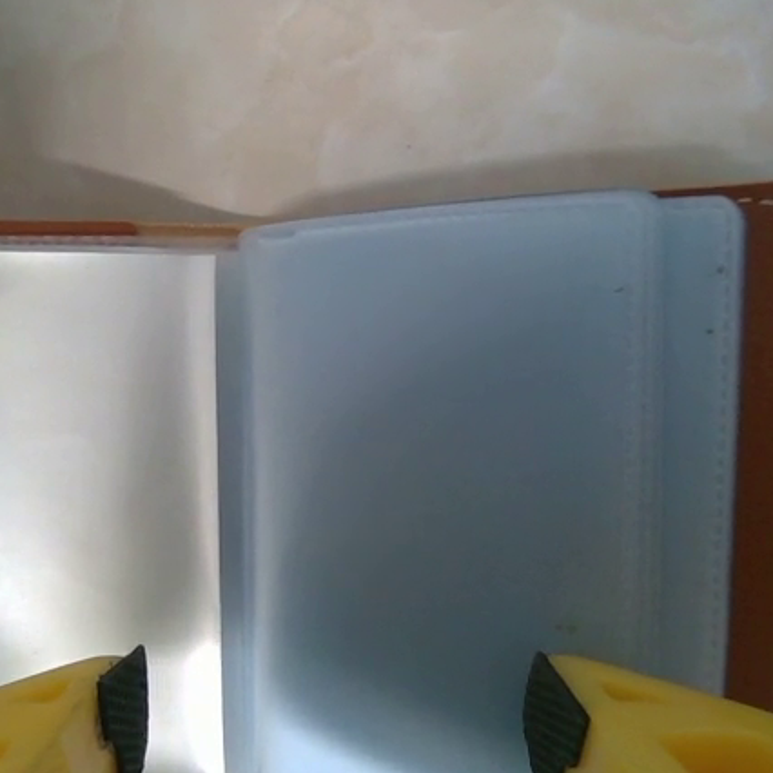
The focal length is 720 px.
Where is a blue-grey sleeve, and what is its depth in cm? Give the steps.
Pixel: (458, 505)
Opposite edges: (224, 520), (663, 520)
Size in pixels = 663 − 224 = 439 px
Real size ≈ 6.2 cm
Distance = focal length × real size ÷ size in pixels = 720 × 6.2 ÷ 439 = 10.2 cm
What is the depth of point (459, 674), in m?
0.096
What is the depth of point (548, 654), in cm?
8.7
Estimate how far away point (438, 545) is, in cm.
9.5
